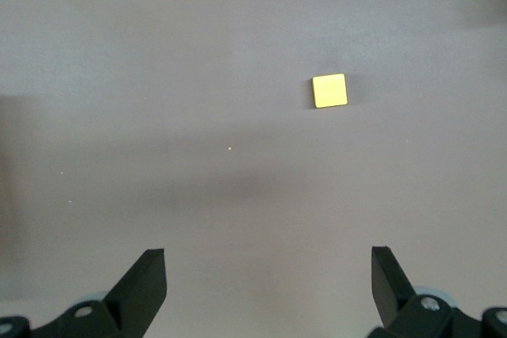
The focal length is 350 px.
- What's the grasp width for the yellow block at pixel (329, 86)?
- 0.053 m
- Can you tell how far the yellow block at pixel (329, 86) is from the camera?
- 0.567 m
